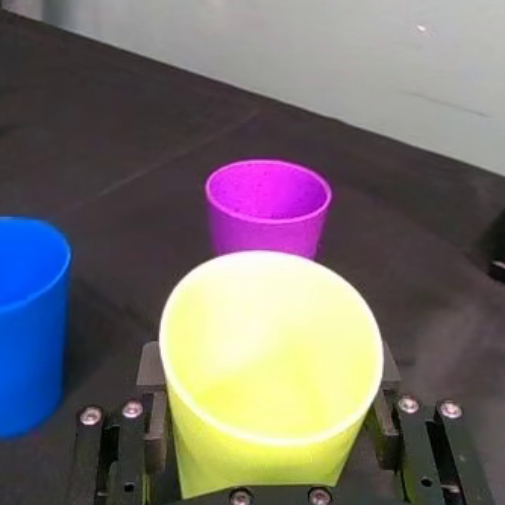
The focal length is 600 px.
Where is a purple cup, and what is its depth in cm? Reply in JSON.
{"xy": [267, 202], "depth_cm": 34.5}
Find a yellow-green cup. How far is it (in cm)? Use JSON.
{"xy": [270, 341], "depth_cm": 18.6}
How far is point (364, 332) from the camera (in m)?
0.163
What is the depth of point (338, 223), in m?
0.433
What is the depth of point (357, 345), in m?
0.166
